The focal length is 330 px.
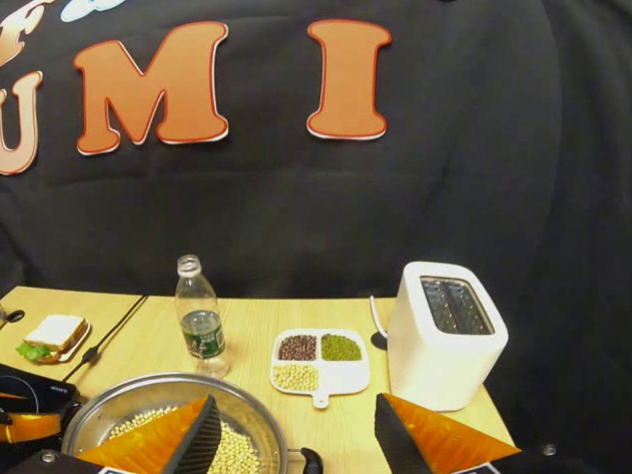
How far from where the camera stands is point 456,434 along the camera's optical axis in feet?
0.301

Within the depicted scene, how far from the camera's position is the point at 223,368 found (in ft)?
1.360

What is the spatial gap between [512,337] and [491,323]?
0.516 metres

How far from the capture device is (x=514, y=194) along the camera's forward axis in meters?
0.597

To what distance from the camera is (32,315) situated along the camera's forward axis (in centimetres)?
47.7

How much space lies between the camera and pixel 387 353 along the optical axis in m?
0.494

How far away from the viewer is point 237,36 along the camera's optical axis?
0.453 metres

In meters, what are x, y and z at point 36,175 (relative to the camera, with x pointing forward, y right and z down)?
(0.521, -0.650, -0.185)

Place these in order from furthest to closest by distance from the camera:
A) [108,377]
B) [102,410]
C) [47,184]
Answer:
[47,184]
[108,377]
[102,410]

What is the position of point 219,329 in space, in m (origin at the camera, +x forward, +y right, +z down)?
(0.396, -0.128, 0.139)

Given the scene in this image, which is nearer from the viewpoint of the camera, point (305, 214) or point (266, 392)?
point (266, 392)

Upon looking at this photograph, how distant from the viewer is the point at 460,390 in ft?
1.085

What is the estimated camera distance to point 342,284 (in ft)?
2.274

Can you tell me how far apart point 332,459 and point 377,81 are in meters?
0.666

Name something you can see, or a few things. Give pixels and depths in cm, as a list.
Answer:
- pot (153,384): 31.7 cm

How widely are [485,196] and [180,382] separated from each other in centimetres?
66.6

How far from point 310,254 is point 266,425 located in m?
0.412

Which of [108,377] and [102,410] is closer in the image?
[102,410]
